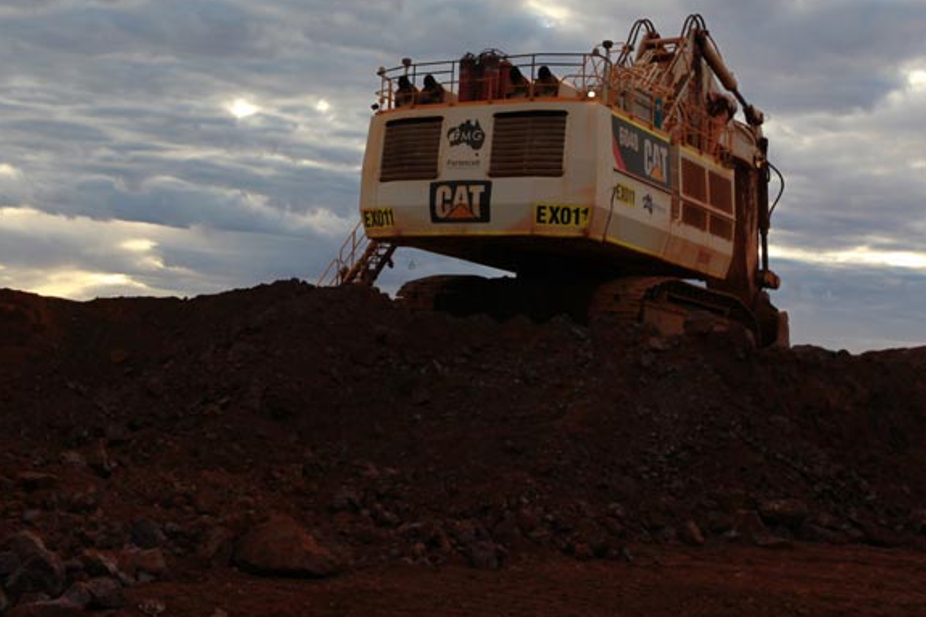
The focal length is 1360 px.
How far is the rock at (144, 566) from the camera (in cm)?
989.1
